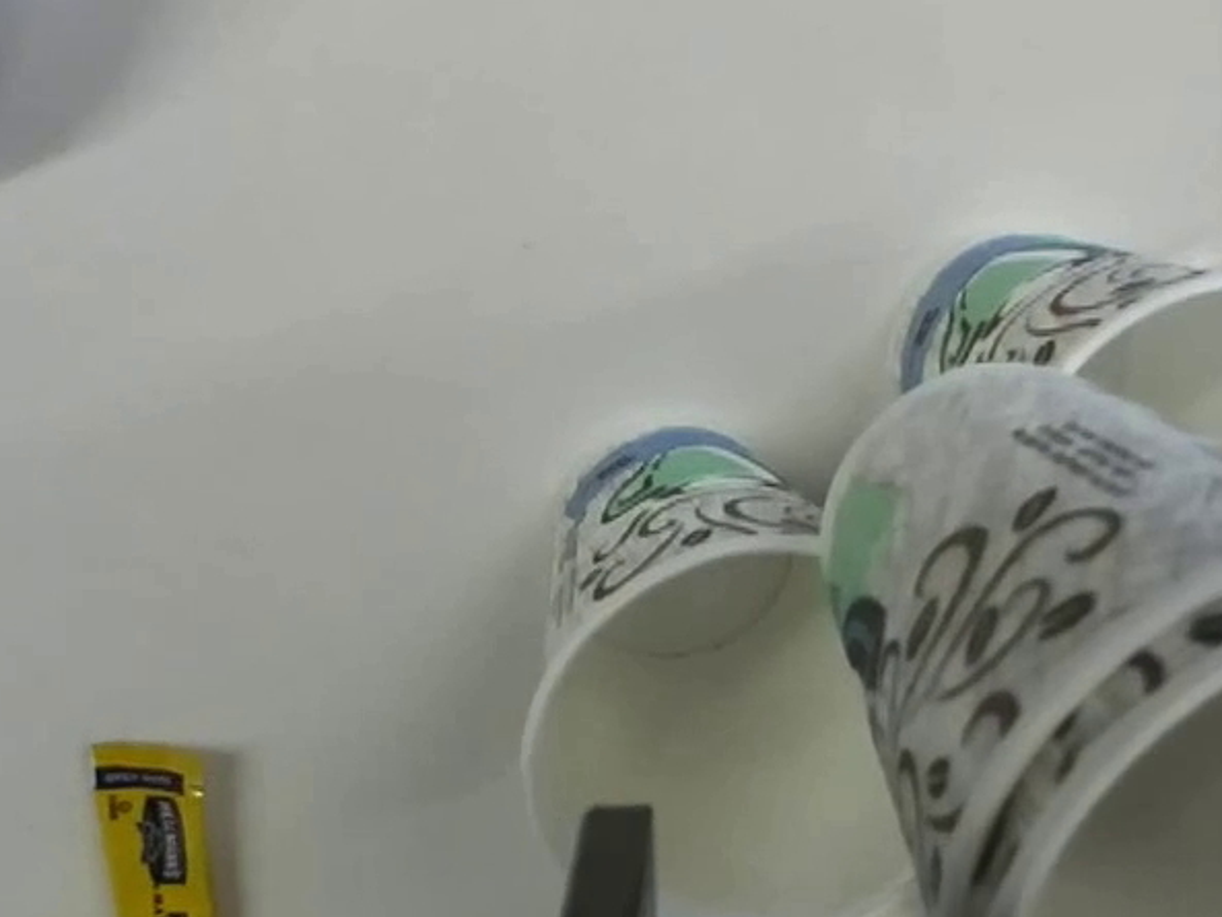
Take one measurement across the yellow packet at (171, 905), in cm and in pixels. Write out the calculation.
Actual span: about 2.7 cm
Endpoints: (114, 914), (218, 899)
Span in the image = sqrt((218 - 114)^2 + (914 - 899)^2) = 105 px
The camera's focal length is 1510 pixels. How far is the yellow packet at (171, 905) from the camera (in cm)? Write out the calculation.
Distance = focal length * actual span / span in the image = 1510 * 2.7 / 105 = 38.8 cm
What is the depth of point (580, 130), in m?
0.327
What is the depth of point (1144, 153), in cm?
35.3
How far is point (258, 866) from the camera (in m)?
0.395
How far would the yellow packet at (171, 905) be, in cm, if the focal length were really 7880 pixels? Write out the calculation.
Distance = focal length * actual span / span in the image = 7880 * 2.7 / 105 = 202.6 cm
